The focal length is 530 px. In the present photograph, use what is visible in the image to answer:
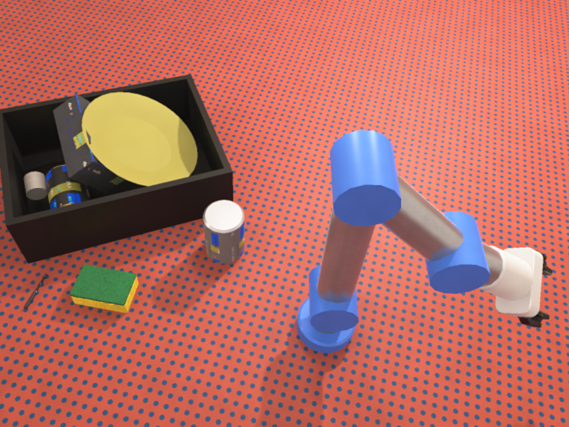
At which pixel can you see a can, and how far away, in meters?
[224,231], 0.930 meters

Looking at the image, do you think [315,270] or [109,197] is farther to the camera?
[109,197]

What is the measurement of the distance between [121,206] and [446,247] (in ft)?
1.90

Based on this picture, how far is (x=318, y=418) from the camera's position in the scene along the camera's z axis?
85.3 centimetres

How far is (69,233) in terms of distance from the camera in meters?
0.96

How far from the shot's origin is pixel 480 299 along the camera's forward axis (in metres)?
1.00

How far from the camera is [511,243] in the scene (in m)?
1.09

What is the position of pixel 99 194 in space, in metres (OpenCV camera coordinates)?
(-0.381, -0.039, 1.093)

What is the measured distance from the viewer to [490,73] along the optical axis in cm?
143.2

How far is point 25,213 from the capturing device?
3.353 ft

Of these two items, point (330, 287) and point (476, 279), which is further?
point (330, 287)

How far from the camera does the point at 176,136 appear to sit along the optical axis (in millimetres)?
1115

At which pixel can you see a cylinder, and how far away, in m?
(35, 186), 1.017 m

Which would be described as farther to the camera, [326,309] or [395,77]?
[395,77]

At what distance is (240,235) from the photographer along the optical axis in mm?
967

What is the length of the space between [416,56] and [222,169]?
2.457 ft

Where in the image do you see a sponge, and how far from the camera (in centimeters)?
[104, 288], 92.9 centimeters

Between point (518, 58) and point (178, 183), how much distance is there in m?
1.06

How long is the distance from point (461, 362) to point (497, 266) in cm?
27.1

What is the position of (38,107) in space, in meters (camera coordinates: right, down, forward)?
(-0.499, -0.214, 1.073)
